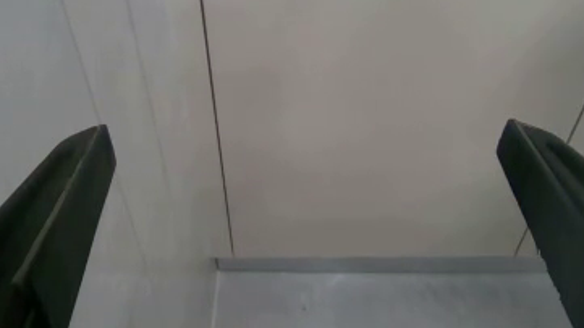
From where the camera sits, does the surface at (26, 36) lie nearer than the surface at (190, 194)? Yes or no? yes
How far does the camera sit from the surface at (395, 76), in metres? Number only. 0.534
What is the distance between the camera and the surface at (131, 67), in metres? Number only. 0.351
